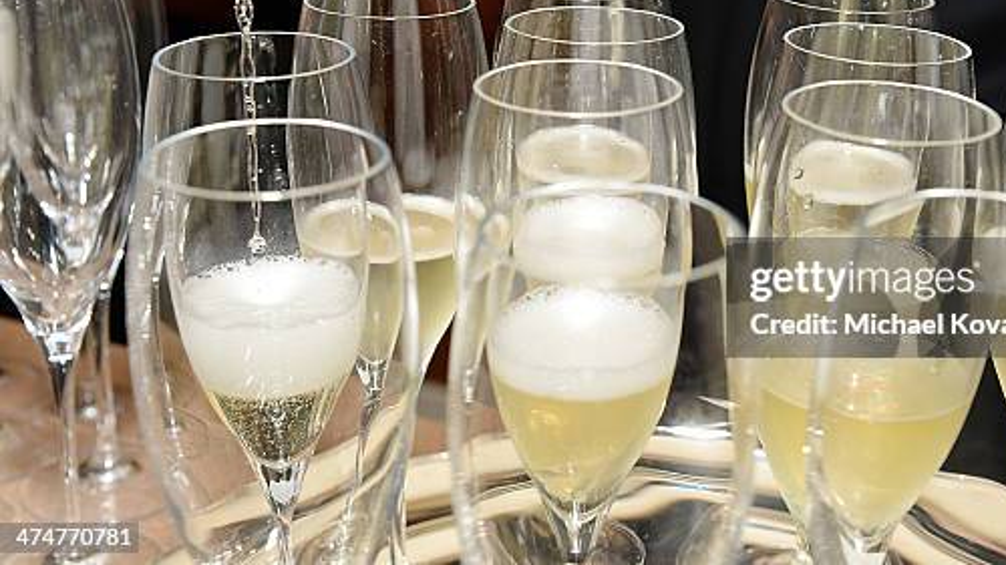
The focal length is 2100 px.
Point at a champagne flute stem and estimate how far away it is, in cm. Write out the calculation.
Pixel: (105, 397)
Endpoints: (103, 284), (105, 479)
Span in the image = √((105 − 103)² + (479 − 284)²) = 195 px
Actual span ≈ 7.5 cm
Depth = focal length × actual span / span in the image = 2100 × 7.5 / 195 = 80.8 cm
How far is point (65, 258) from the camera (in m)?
0.748
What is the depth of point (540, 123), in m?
0.641
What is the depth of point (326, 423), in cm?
60.7
